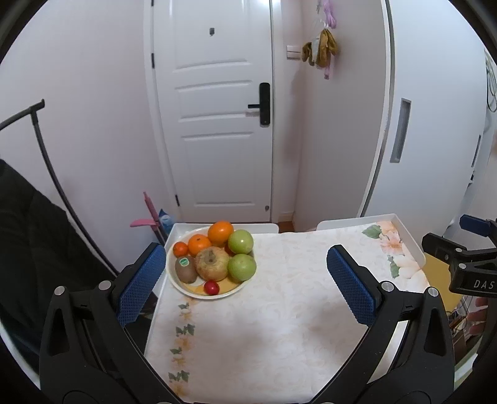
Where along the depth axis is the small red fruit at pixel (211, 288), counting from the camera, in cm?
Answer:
32.0 cm
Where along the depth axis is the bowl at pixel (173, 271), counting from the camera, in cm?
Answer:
35.9 cm
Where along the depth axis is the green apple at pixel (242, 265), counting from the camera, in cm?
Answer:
32.0 cm
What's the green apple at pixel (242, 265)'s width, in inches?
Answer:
2.0 in
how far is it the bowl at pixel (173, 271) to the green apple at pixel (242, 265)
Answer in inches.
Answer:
6.2 in
